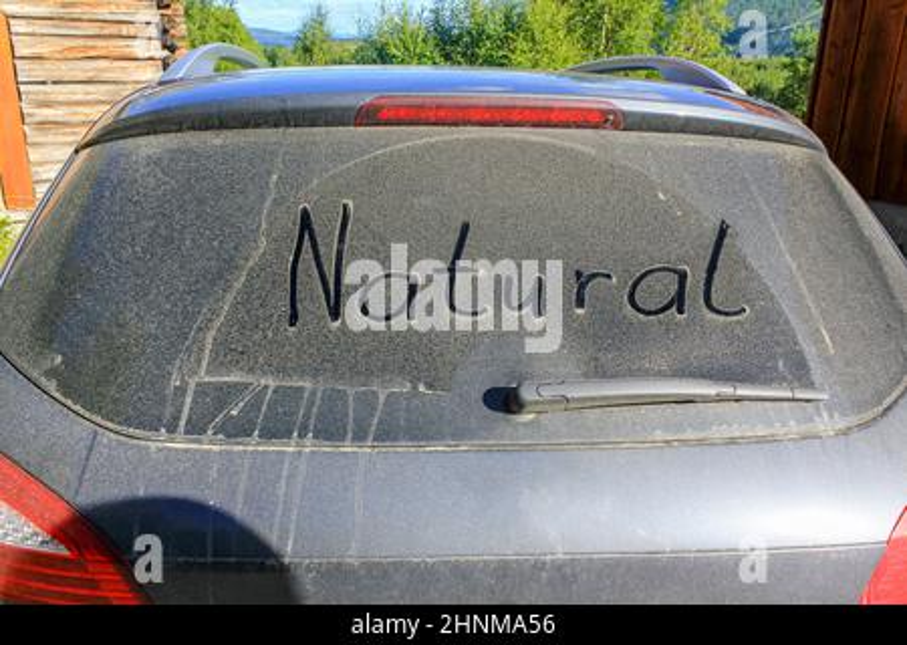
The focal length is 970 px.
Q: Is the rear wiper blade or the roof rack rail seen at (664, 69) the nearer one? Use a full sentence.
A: Weighing the rear wiper blade against the roof rack rail seen at (664, 69) for camera distance, the nearer is the rear wiper blade.
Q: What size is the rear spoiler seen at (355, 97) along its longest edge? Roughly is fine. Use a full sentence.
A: Lengthwise, the rear spoiler seen at (355, 97) comes in at around 1.1 metres.
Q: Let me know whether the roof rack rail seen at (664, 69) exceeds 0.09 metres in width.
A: No
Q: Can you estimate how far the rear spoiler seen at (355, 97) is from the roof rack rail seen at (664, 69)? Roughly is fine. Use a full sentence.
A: The roof rack rail seen at (664, 69) and the rear spoiler seen at (355, 97) are 1.2 metres apart.
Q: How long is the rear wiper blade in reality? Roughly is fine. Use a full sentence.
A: Tip to tip, the rear wiper blade measures about 0.4 metres.
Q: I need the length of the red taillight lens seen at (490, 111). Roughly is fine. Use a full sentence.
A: Along its longest axis, the red taillight lens seen at (490, 111) measures 0.4 metres.
